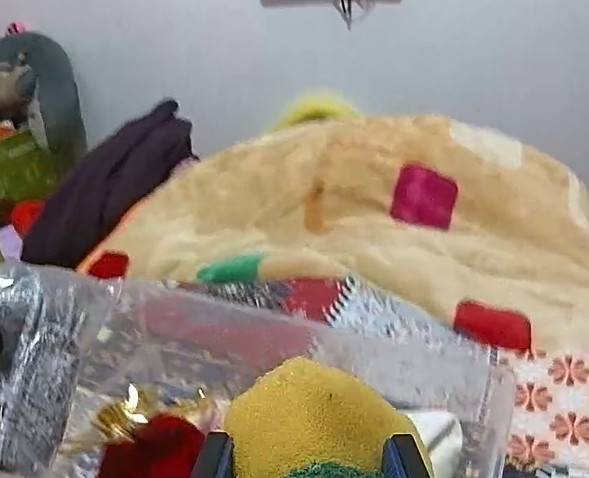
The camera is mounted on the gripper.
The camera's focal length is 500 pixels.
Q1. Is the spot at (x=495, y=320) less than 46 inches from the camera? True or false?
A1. True.

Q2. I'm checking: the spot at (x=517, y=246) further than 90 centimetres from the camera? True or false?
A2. False.

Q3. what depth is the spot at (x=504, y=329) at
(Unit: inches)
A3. Looks like 19.2 inches.

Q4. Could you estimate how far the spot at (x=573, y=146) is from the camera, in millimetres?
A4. That's 1329 millimetres.

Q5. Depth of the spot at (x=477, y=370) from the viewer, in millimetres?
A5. I'd estimate 252 millimetres.

